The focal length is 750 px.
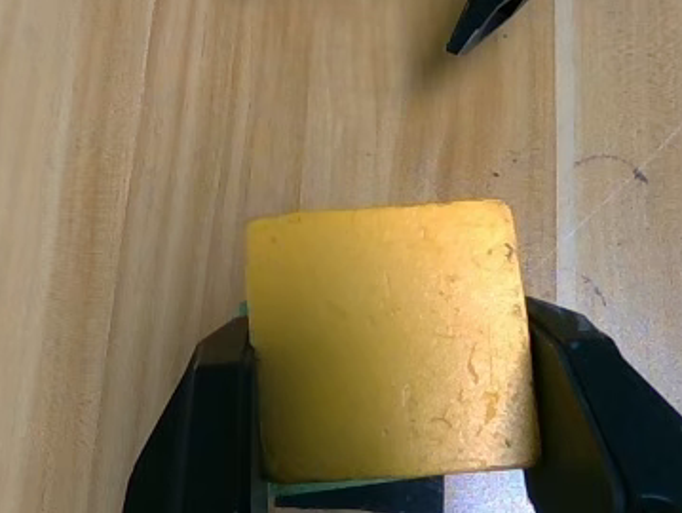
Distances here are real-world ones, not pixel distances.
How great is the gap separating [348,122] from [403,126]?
0.059ft

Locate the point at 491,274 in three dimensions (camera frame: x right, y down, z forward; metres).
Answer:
(0.022, 0.003, 0.112)

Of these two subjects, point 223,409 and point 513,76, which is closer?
point 223,409

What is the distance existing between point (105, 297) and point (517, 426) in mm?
164

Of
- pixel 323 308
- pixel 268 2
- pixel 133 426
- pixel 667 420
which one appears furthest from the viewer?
pixel 268 2

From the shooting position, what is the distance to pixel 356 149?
24.7cm

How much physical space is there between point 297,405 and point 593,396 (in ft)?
0.131

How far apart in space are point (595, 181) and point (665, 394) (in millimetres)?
67

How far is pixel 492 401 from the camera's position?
0.107 m

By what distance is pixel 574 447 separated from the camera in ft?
0.307

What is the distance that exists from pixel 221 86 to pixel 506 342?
174 mm

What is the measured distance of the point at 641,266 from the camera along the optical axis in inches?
9.13

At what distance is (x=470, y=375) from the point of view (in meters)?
0.108

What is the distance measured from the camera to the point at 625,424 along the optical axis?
8.9 cm

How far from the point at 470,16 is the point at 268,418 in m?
0.134

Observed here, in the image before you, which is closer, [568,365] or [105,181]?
[568,365]

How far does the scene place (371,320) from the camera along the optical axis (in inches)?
4.36

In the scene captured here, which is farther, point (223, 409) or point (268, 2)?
point (268, 2)

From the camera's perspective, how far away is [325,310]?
0.366 ft

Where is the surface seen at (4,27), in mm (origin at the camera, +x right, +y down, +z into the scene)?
(-121, -82, 267)

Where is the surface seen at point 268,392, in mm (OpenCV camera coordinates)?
(-11, 20, 108)

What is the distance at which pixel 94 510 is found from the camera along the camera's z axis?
217mm

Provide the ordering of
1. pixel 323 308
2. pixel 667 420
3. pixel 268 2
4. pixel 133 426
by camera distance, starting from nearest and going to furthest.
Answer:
pixel 667 420, pixel 323 308, pixel 133 426, pixel 268 2
